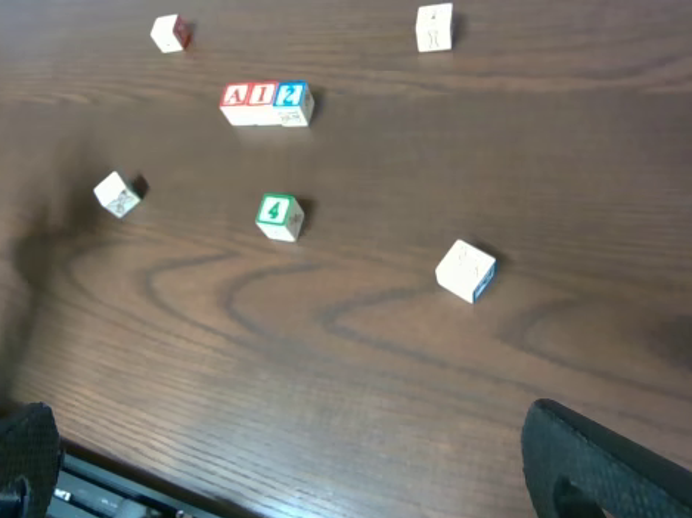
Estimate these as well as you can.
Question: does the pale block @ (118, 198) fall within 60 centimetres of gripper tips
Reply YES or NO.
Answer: YES

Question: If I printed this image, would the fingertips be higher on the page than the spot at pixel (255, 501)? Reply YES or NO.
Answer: YES

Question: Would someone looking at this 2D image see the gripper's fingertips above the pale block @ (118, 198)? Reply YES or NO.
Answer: NO

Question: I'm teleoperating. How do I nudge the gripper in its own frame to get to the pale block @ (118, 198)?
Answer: 17.3 centimetres left, 7.3 centimetres down, 40.5 centimetres forward

